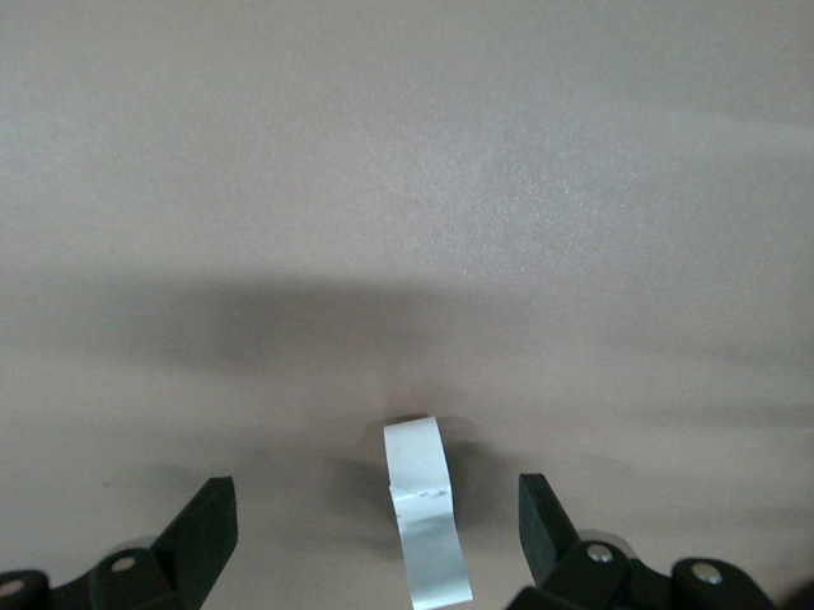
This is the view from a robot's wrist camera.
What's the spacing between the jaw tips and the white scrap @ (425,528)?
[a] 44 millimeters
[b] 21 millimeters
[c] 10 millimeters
[b]
